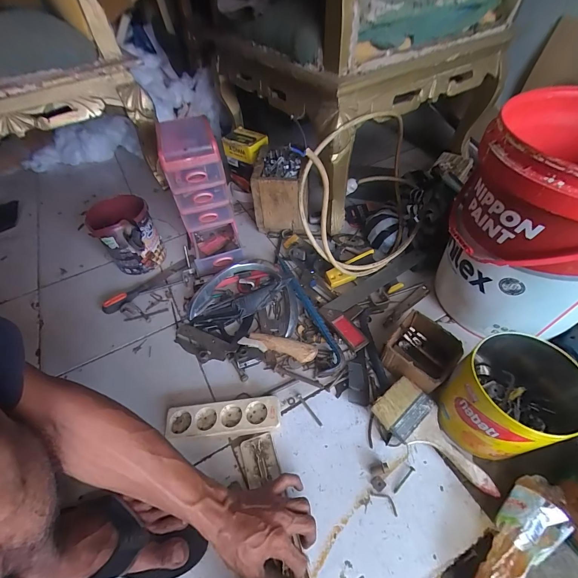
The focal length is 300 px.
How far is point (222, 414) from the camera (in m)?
0.52
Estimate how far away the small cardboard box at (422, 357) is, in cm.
56.6
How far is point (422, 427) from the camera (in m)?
0.47
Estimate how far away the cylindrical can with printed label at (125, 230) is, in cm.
78.0
